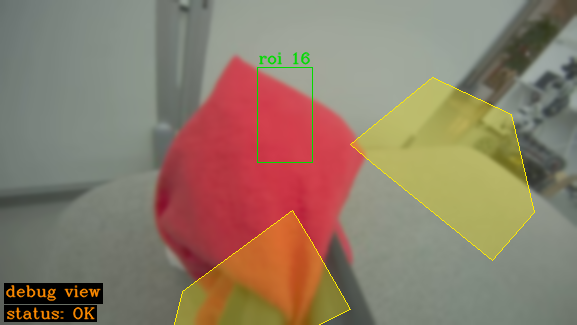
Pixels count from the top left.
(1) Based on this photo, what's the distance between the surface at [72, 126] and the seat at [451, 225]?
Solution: Roughly 643 millimetres in a straight line.
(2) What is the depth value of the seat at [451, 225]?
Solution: I'd estimate 306 millimetres.
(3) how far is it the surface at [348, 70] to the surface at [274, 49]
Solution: roughly 220 millimetres
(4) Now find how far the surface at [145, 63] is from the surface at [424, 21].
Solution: roughly 659 millimetres
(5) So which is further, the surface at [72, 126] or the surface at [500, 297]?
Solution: The surface at [72, 126] sits farther back.
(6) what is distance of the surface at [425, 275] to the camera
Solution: 226 millimetres or so.
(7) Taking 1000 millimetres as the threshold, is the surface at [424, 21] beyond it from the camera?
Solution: no
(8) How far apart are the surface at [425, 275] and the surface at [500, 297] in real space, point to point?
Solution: roughly 108 millimetres
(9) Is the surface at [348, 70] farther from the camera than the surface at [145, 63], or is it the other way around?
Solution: That's the surface at [348, 70].
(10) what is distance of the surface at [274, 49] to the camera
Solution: Maybe 453 millimetres.
